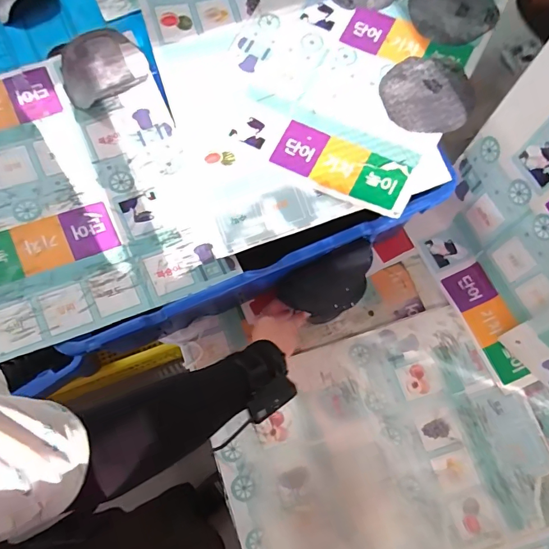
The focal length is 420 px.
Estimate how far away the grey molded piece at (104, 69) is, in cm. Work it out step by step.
Edges: (65, 91), (143, 53)
Physical size: about 14.2 cm
Apparent size = sqrt((143 - 65)^2 + (91 - 53)^2) = 87 px
Depth = focal length * physical size / apparent size = 420 * 14.2 / 87 = 68.6 cm
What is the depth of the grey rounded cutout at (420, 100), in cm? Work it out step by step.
Edges: (378, 94), (474, 94)
Physical size: about 15.9 cm
Apparent size = 474 - 378 = 96 px
Depth = focal length * physical size / apparent size = 420 * 15.9 / 96 = 69.6 cm
